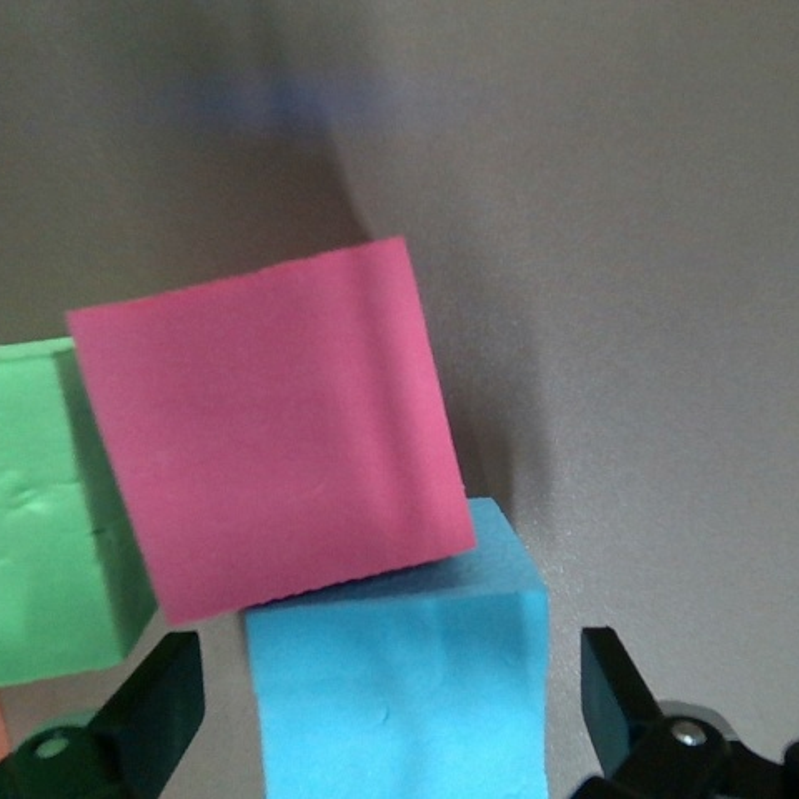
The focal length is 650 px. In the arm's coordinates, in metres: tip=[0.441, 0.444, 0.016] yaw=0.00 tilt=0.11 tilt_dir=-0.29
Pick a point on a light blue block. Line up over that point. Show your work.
Light blue block: at (400, 683)
Spot straight below the gripper: (392, 636)
Gap right in the image ≈ 0.000 m
Gap up in the image ≈ 0.012 m, ignoring height (the point only appears below the landing spot because of the viewpoint)
Image right, in the arm's axes = (cos(yaw), sin(yaw)) = (cos(0.00), sin(0.00)) = (1.000, 0.000)
Image up, in the arm's axes = (-sin(yaw), cos(yaw)) = (0.000, 1.000)
Move = gap right · image right + gap up · image up = 0.000 · (1.000, 0.000) + 0.012 · (0.000, 1.000) = (0.000, 0.012) m
New position = tip + move = (0.441, 0.444) + (0.000, 0.012) = (0.441, 0.456) m
Distance to move = √(0.000² + 0.012²) = 0.012 m
Lined up before the move (within 0.02 m)? 0.012 < 0.02, so yes
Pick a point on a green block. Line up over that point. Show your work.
Green block: at (22, 575)
Spot straight below the gripper: (392, 636)
Gap right in the image ≈ -0.063 m
Gap up in the image ≈ 0.038 m
Image right, in the arm's axes = (cos(yaw), sin(yaw)) = (cos(0.00), sin(0.00)) = (1.000, 0.000)
Image up, in the arm's axes = (-sin(yaw), cos(yaw)) = (0.000, 1.000)
Move = gap right · image right + gap up · image up = -0.063 · (1.000, 0.000) + 0.038 · (0.000, 1.000) = (-0.063, 0.038) m
New position = tip + move = (0.441, 0.444) + (-0.063, 0.038) = (0.378, 0.482) m
Distance to move = √((-0.063)² + 0.038²) = 0.074 m
Lined up before the move (within 0.02 m)? 0.074 ≥ 0.02, so no
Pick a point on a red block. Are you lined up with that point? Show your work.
Red block: at (270, 411)
Spot straight below the gripper: (392, 636)
Gap right in the image ≈ -0.021 m
Gap up in the image ≈ 0.065 m
Image right, in the arm's axes = (cos(yaw), sin(yaw)) = (cos(0.00), sin(0.00)) = (1.000, 0.000)
Image up, in the arm's axes = (-sin(yaw), cos(yaw)) = (0.000, 1.000)
Move = gap right · image right + gap up · image up = -0.021 · (1.000, 0.000) + 0.065 · (0.000, 1.000) = (-0.021, 0.065) m
New position = tip + move = (0.441, 0.444) + (-0.021, 0.065) = (0.420, 0.509) m
Distance to move = √((-0.021)² + 0.065²) = 0.068 m
Lined up (within 0.02 m)? 0.068 ≥ 0.02, so no
